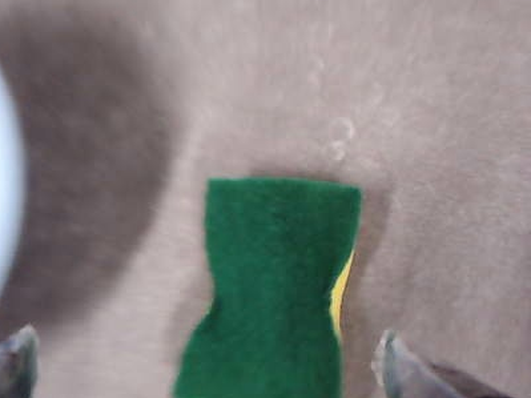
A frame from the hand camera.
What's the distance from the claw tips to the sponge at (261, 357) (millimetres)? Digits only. 109
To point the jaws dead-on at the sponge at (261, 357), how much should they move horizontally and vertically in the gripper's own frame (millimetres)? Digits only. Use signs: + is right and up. (20, -60)
